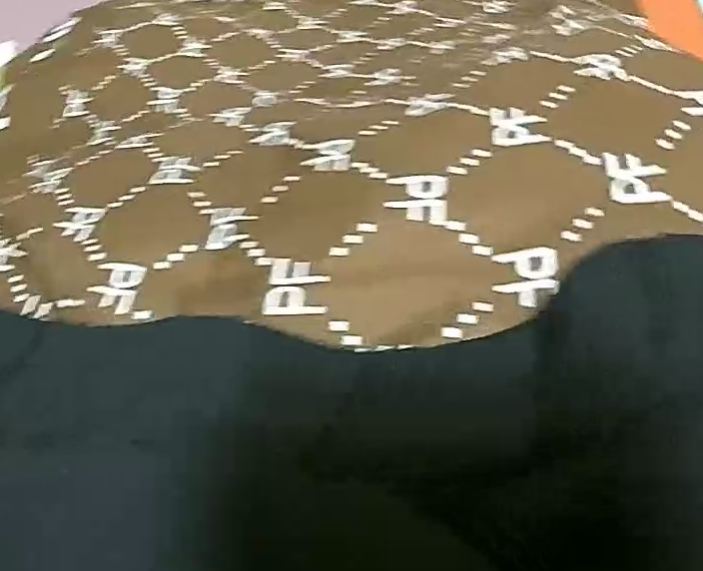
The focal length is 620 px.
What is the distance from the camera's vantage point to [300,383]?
0.459 ft

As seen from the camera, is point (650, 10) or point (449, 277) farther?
point (650, 10)

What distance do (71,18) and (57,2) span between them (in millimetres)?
266

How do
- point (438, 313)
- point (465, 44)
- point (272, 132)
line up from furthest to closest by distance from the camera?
point (465, 44) > point (272, 132) > point (438, 313)

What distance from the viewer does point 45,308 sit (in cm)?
30.4

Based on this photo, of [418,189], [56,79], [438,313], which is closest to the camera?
[438,313]

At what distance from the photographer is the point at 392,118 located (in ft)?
1.23

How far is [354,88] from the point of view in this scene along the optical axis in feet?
1.70

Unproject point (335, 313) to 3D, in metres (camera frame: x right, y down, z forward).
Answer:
(-0.007, 0.013, 0.279)

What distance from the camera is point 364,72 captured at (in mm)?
546

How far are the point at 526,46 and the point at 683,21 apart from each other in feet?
1.02

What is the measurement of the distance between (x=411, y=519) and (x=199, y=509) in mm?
40

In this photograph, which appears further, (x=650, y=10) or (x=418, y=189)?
(x=650, y=10)

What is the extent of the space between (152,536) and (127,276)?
0.24 m

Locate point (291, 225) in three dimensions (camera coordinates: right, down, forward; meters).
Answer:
(-0.032, -0.033, 0.327)

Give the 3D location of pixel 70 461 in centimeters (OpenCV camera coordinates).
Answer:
(-6.0, 3.5, 11.6)

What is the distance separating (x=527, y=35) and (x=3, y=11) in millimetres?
970

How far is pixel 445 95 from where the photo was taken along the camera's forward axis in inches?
14.75

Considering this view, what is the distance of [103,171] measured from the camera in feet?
1.32

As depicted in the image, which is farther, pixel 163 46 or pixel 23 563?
pixel 163 46

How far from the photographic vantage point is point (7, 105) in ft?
2.08

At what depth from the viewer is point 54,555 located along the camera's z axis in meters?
0.10

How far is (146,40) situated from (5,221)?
1.116 ft
